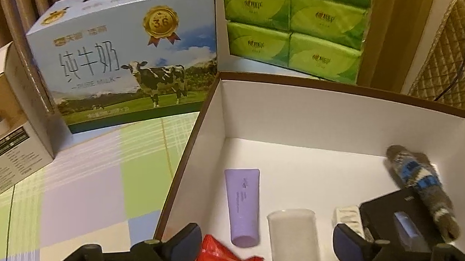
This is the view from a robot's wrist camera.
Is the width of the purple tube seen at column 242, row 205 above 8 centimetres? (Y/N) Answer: N
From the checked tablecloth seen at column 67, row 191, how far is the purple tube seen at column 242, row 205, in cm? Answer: 26
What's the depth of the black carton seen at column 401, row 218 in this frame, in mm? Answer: 289
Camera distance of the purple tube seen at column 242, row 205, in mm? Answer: 322
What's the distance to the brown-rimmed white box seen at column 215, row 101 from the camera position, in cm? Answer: 32
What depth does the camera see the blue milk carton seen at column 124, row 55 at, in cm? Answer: 33
